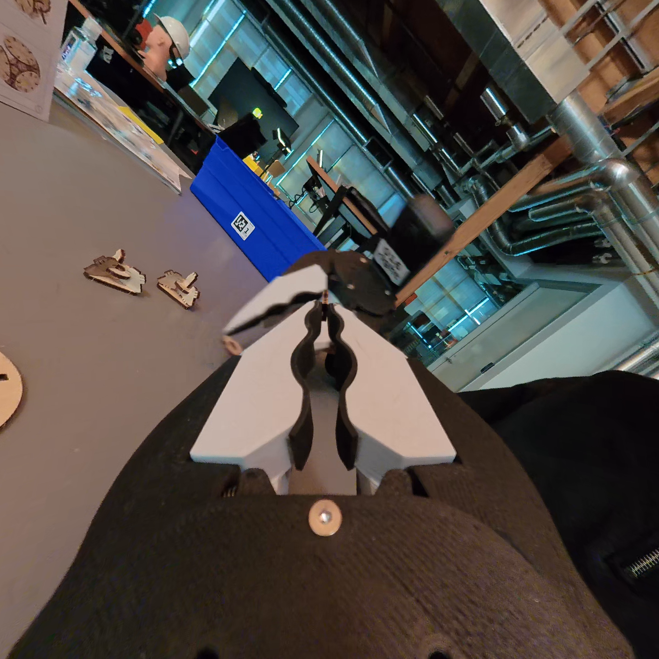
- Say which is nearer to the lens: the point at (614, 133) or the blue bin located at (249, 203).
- The blue bin located at (249, 203) sits closer.
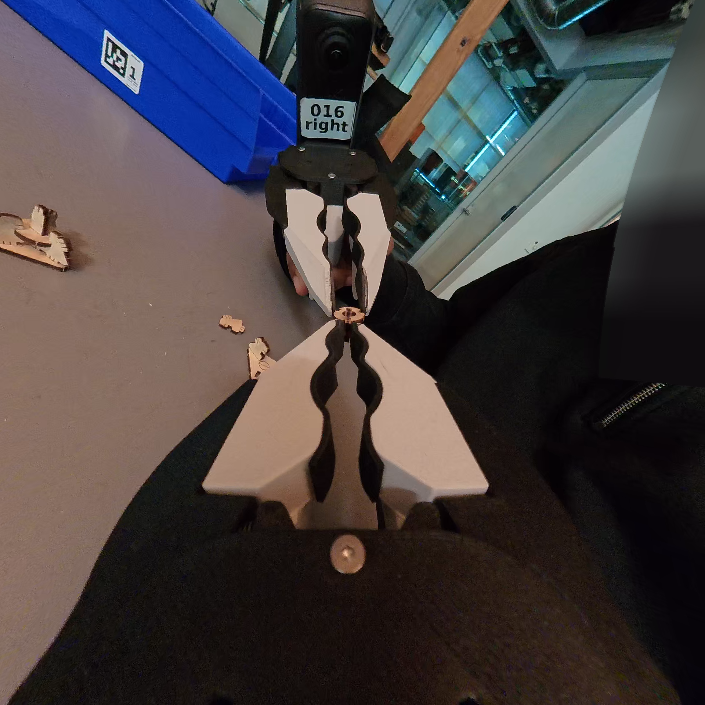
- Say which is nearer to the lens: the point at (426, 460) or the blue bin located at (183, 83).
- The point at (426, 460) sits closer.
